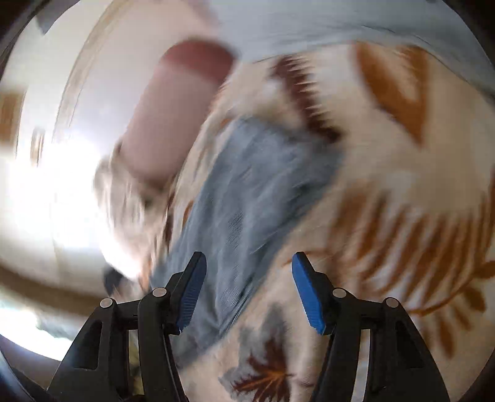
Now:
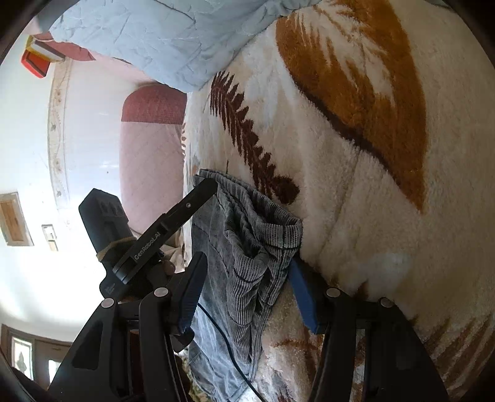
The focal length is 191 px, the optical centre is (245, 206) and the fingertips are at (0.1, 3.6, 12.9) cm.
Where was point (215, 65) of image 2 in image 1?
[289, 49]
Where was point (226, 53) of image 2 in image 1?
[306, 45]
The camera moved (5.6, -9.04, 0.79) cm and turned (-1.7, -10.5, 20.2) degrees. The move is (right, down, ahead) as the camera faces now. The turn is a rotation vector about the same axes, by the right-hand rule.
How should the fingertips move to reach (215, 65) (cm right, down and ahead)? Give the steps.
Match in image 1: (289, 49)
Lens distortion: noticeable, but triangulation still works here
Without the rotation = (289, 49) rotated by (1.7, 10.5, -20.2) degrees = (266, 22)
Parallax in x = 266 - 215 = 51 px
Pixels from centre = 266 - 245 = 21 px
Depth = (focal length · move right - pixels from centre · move ahead) / parallax = (191 · 5.6 - 21 · 0.79) / 51 = (1069.6 - 16.59) / 51 = 1053.01 / 51 = 20.6 cm
Right of the camera ≈ -4.2 cm
Down from the camera ≈ -19.2 cm
From the fingertips = (right, down, depth) - fingertips = (-4.2, -19.2, 20.6) - (0.1, 3.6, 12.9) = (-4.3, -22.8, 7.7) cm
Is that point where the fingertips would close? no
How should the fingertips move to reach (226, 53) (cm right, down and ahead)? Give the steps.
Match in image 1: (306, 45)
Lens distortion: too large to triangulate
Estimated depth ≈ 17.1 cm
Right of the camera ≈ -2.3 cm
Down from the camera ≈ -18.1 cm
From the fingertips = (right, down, depth) - fingertips = (-2.3, -18.1, 17.1) - (0.1, 3.6, 12.9) = (-2.4, -21.7, 4.2) cm
Is that point where the fingertips would close? no
